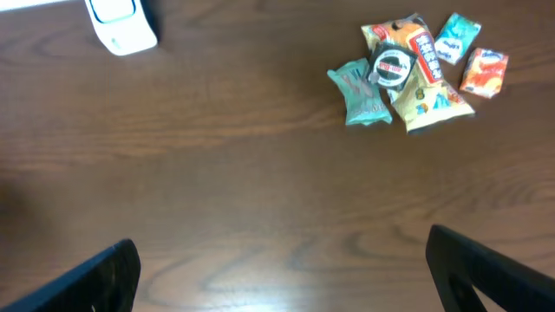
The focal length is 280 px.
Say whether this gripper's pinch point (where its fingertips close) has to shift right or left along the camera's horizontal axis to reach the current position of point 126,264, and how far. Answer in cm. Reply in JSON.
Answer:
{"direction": "left", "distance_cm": 4.6}

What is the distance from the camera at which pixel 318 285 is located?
0.427 meters

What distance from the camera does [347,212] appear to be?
0.448 m

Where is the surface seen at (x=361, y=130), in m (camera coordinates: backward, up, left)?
(-0.477, 0.041, -0.146)

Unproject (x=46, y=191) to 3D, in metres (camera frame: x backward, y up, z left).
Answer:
(-0.483, -0.065, 0.397)

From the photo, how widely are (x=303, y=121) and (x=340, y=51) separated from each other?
15.2 centimetres

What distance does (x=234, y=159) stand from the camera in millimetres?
478

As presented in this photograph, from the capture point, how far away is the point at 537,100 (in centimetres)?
47.0

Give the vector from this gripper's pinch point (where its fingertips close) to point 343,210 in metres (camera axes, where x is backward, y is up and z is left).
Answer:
(-0.354, -0.054, -0.110)

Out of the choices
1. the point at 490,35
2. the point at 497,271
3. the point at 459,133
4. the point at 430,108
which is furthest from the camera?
the point at 490,35

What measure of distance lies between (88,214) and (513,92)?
75.1 cm

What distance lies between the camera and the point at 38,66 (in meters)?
0.541

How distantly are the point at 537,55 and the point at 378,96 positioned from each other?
303mm

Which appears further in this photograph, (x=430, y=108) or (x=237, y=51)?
(x=237, y=51)

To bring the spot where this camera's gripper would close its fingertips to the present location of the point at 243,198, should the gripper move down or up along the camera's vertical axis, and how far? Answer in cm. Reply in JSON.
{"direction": "down", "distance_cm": 3.8}

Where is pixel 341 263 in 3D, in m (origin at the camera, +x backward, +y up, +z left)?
(-0.432, -0.167, -0.102)

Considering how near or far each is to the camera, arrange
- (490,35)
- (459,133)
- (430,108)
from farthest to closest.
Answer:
(490,35) > (459,133) > (430,108)

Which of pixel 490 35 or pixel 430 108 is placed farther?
pixel 490 35

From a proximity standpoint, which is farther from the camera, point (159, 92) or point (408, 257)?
point (159, 92)

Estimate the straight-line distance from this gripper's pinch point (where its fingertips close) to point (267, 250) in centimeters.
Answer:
36.7

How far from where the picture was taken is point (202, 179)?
47.4 cm

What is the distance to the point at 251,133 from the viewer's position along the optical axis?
1.599ft

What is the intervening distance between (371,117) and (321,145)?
0.303ft

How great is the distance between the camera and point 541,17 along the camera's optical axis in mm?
504

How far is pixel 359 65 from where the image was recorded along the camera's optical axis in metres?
0.477

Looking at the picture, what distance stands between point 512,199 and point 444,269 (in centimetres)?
47.6

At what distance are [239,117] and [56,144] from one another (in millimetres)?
335
